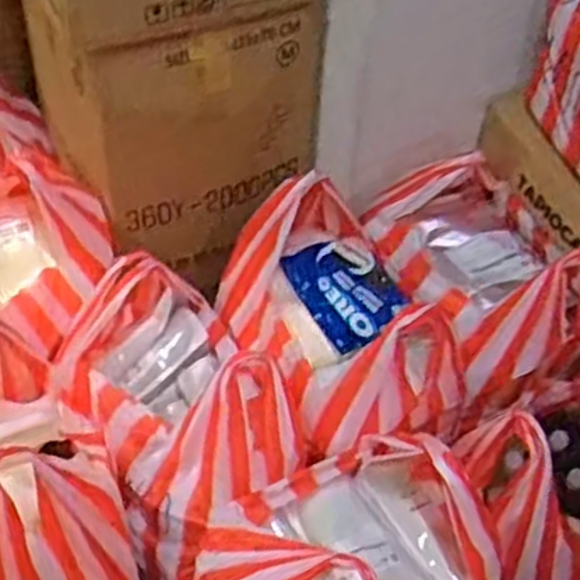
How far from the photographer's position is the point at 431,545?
4.167 ft

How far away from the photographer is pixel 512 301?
4.646 feet

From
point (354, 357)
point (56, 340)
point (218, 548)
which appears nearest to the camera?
point (218, 548)

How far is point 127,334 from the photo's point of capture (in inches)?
58.20

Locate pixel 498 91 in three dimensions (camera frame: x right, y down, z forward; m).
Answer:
(0.342, -0.322, 1.568)

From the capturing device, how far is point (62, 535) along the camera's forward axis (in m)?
1.195

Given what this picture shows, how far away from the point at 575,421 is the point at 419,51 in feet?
2.049

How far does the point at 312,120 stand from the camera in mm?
1585

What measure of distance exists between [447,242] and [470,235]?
0.038 metres

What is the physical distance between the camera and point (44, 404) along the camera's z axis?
1344mm

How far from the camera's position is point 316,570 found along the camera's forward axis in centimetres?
120.3

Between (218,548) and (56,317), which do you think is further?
(56,317)

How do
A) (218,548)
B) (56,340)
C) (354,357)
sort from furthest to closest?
(56,340) > (354,357) > (218,548)

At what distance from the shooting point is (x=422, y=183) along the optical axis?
1503mm

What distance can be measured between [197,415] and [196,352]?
19.8 centimetres

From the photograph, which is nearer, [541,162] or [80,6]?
[80,6]

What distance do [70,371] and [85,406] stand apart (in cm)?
5.8

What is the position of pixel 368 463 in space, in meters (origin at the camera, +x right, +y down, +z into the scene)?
(0.110, 0.245, 1.279)

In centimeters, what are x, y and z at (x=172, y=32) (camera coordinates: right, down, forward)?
(-16.9, -36.3, 135.9)

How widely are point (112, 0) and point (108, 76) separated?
0.400 ft

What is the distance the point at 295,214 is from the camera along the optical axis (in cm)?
147.6

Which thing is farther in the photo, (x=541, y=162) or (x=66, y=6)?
(x=541, y=162)

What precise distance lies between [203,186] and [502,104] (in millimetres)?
516
